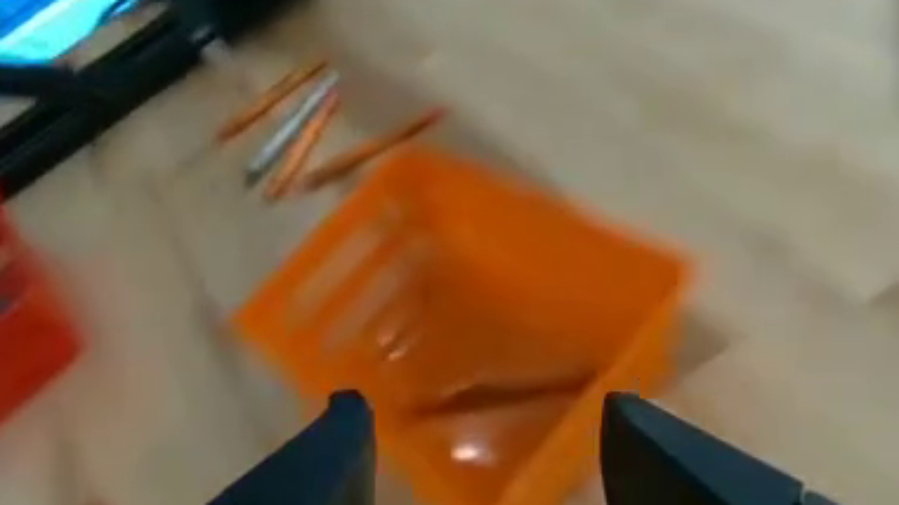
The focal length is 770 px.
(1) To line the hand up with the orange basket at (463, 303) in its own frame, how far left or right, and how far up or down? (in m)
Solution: right by 0.005 / down by 0.069
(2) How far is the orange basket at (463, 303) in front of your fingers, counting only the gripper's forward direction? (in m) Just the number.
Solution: 0.228
